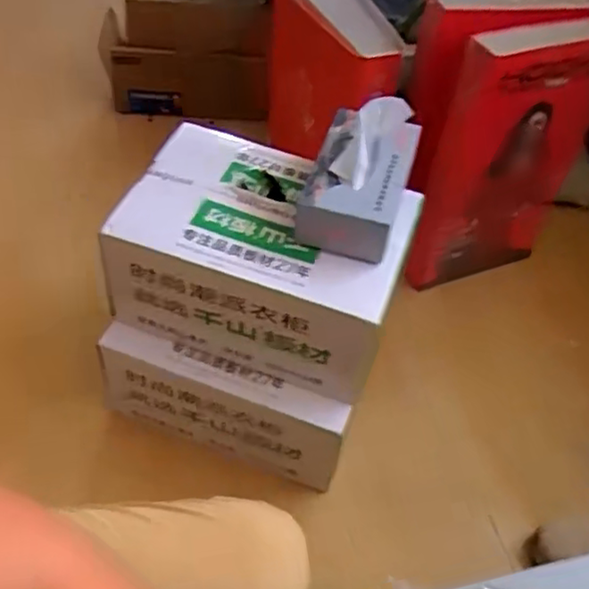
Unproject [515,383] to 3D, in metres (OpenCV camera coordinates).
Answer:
(0.396, 0.159, 1.220)

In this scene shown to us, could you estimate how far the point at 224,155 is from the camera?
3.163 feet

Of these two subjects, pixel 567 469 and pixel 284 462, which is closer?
pixel 284 462

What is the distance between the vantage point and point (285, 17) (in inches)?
51.41

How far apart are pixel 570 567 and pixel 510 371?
27.24 inches

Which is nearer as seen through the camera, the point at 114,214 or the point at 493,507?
the point at 114,214

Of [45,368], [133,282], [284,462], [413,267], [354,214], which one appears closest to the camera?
[354,214]

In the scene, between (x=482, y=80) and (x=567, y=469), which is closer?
(x=482, y=80)

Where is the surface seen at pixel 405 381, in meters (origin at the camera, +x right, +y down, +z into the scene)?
(0.202, 0.158, 1.234)

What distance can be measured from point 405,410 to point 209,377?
0.420 meters

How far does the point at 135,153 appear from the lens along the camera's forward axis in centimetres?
167.7

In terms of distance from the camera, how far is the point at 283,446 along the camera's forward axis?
38.71 inches

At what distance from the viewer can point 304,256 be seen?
2.821ft

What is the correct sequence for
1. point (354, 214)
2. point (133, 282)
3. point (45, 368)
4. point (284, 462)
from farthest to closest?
1. point (45, 368)
2. point (284, 462)
3. point (133, 282)
4. point (354, 214)

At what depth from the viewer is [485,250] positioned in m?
1.301

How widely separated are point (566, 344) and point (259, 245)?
0.712 meters

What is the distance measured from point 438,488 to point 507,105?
0.633 meters

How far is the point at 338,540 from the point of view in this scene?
114.0 centimetres

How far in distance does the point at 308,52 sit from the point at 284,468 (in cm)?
75.3

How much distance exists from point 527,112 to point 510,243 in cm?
33.8

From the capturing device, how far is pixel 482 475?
45.13 inches

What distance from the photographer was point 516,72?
99.8 cm

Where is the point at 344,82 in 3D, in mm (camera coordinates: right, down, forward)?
(88, -377, 1197)
